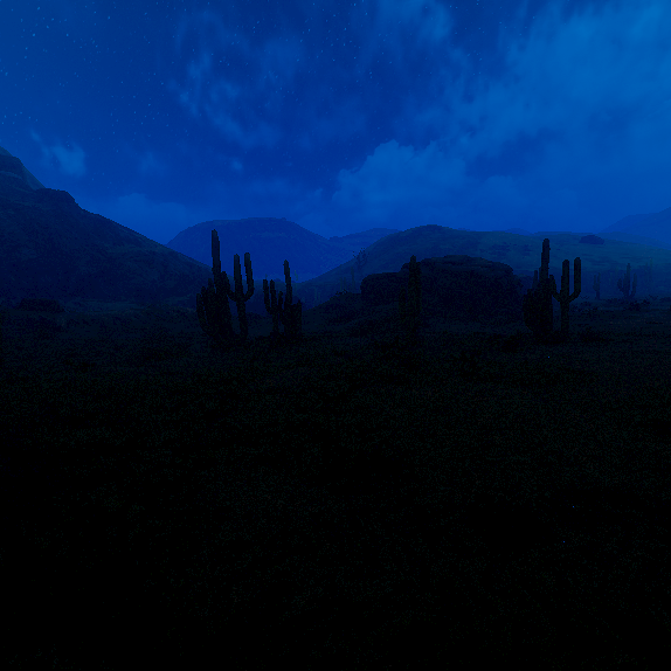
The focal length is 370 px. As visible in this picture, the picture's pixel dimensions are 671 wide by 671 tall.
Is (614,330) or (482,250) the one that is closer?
(614,330)

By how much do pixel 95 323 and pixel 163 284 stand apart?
19.9m

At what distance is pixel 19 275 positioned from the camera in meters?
36.4

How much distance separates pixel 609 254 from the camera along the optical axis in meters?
79.6

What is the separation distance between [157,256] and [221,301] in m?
35.9

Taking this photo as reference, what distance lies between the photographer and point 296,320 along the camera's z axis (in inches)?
687

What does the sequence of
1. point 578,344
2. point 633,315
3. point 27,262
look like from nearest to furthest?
1. point 578,344
2. point 633,315
3. point 27,262

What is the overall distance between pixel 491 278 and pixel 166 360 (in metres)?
21.0

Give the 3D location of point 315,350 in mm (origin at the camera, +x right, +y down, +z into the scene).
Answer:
(-805, 578, 14452)

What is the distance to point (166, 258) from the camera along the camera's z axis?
5004 cm

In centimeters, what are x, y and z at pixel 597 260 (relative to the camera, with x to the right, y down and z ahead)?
(5237, -1498, 7571)

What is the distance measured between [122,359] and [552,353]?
1633 cm

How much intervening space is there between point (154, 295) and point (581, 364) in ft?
144

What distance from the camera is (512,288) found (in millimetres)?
26898

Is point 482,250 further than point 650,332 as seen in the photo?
Yes

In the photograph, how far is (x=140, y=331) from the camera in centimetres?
2641

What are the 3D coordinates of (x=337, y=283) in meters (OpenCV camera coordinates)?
(0.26, -9.54, 69.51)

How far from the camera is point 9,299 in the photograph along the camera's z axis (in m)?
32.9

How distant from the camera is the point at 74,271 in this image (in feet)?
133

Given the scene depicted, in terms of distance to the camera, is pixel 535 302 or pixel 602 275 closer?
pixel 535 302

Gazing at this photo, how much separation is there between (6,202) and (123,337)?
3640 centimetres

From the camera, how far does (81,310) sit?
3524 centimetres

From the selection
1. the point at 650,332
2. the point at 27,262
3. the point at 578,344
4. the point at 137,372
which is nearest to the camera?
the point at 137,372
